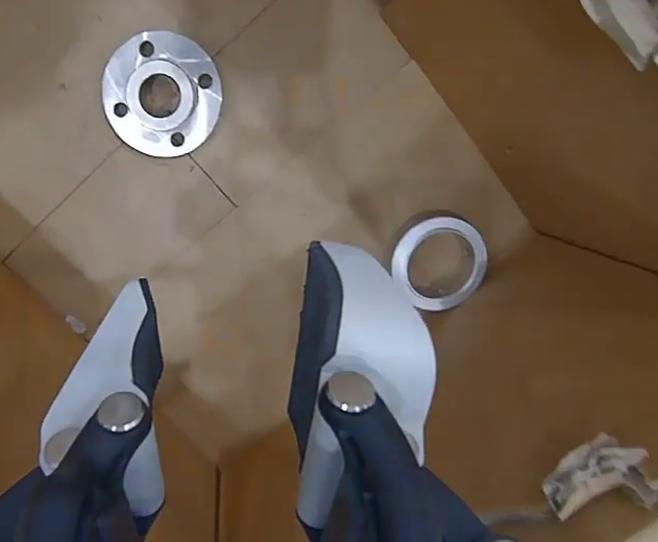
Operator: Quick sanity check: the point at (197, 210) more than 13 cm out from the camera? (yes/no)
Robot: yes
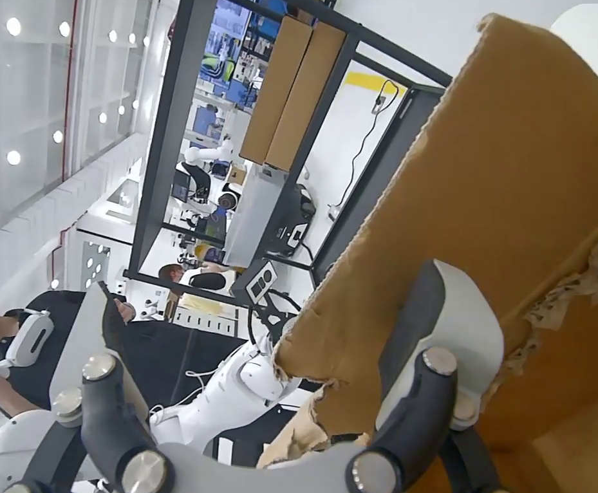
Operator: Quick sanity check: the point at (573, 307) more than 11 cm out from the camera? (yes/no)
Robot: yes
